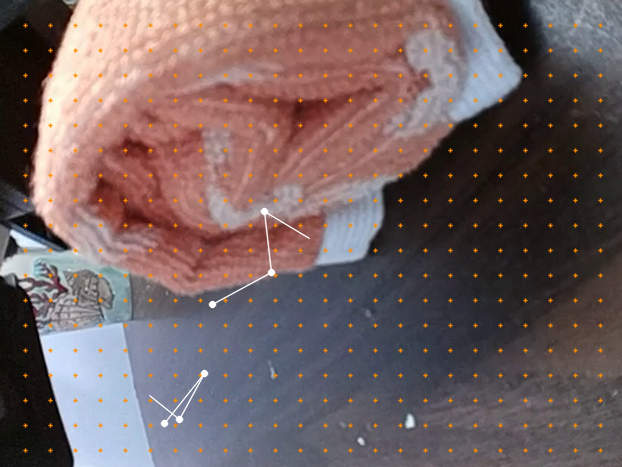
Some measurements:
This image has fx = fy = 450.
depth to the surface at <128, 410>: 479 mm
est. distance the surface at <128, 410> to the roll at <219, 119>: 516 mm
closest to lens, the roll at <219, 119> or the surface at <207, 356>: the roll at <219, 119>
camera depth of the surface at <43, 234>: 128 mm
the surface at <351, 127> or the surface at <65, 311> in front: the surface at <351, 127>
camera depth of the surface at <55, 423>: 83 mm
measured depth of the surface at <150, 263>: 78 mm
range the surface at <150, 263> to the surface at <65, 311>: 359 mm
